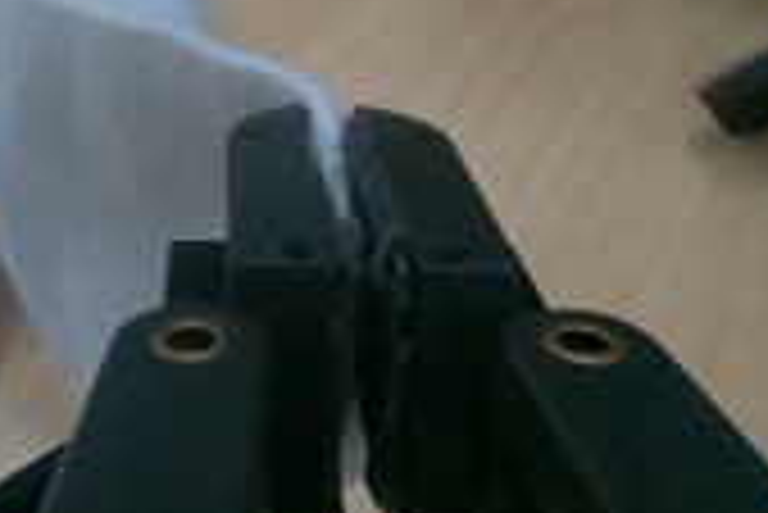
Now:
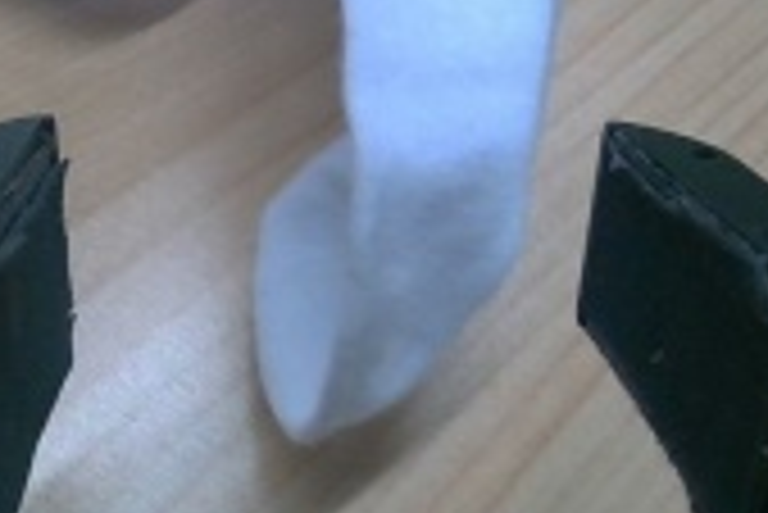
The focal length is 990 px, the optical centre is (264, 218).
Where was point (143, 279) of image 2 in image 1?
out of view
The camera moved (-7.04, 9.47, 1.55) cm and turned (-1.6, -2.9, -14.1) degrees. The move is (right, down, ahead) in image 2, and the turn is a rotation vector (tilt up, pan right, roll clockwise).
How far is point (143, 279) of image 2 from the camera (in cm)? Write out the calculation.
Same point in image 1: out of view, so can't triangulate
Estimated depth ≈ 15.7 cm
